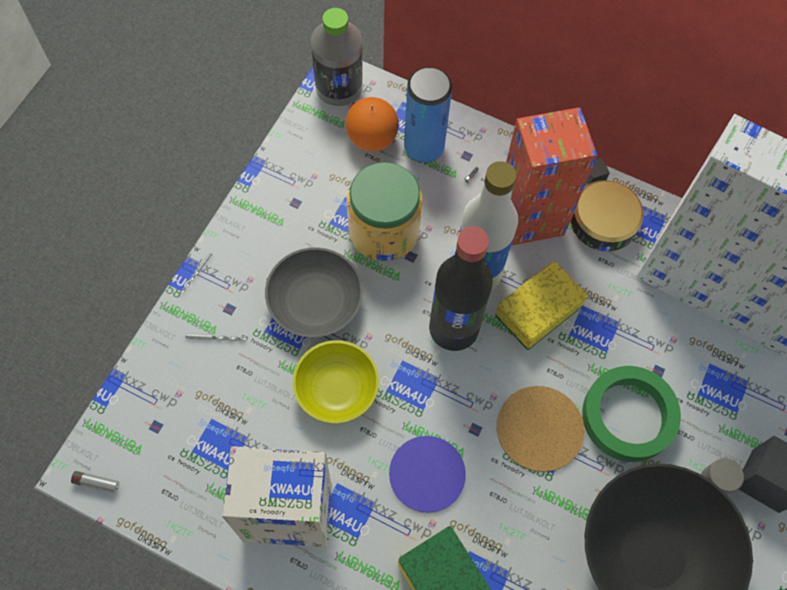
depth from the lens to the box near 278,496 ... 34.8 inches.
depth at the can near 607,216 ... 45.0 inches.
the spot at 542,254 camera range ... 45.7 inches.
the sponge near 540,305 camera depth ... 43.1 inches.
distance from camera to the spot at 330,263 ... 44.6 inches.
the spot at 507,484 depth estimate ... 41.2 inches.
